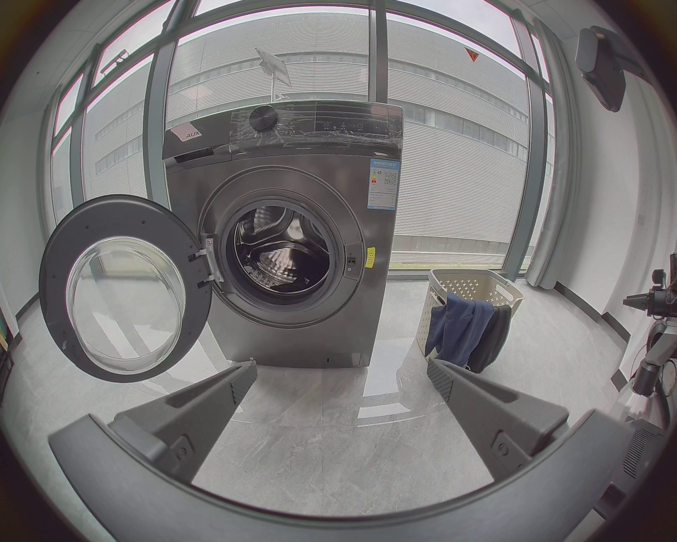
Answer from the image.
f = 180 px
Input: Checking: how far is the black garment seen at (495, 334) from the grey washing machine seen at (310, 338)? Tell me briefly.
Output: They're about 662 millimetres apart.
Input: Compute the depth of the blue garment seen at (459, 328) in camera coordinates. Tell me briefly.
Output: The blue garment seen at (459, 328) sits about 497 millimetres away.
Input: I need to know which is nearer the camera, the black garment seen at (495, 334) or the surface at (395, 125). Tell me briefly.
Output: The surface at (395, 125).
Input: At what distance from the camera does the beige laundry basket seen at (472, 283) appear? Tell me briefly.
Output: Estimated at 753 millimetres.
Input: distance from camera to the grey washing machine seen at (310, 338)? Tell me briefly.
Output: About 583 millimetres.
